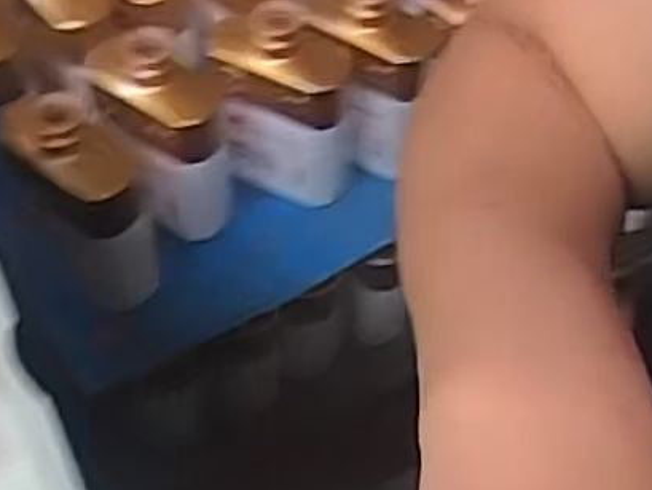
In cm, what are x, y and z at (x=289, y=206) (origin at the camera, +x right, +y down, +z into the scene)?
(-3.0, -3.2, 85.2)

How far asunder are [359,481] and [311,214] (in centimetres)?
24.1

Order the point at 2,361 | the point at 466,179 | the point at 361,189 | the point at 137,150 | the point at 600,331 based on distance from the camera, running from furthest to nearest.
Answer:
1. the point at 361,189
2. the point at 137,150
3. the point at 2,361
4. the point at 466,179
5. the point at 600,331

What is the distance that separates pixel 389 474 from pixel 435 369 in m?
0.690

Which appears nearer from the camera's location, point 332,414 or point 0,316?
point 0,316

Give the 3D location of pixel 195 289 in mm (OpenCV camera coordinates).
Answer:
(-102, 35, 805)

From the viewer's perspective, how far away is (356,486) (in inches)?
35.36

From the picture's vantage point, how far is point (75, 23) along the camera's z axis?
31.40 inches

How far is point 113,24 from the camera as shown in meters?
0.804

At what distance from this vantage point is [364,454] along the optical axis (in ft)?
2.976

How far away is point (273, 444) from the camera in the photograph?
0.890m

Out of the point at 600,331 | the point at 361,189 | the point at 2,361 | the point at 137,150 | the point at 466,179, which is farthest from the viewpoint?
the point at 361,189

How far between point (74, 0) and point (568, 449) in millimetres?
682

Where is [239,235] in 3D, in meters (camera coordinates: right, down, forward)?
(-0.070, -0.008, 0.841)

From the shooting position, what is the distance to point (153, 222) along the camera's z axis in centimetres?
81.4

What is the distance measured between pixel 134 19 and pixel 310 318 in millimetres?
284

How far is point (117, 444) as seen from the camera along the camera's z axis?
0.843 m

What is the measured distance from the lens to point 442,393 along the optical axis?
223 millimetres

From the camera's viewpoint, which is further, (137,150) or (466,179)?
(137,150)

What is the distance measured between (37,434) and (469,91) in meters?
0.198

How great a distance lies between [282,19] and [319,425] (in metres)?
0.357

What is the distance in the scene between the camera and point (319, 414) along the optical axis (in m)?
0.904

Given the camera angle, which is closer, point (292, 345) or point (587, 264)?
point (587, 264)
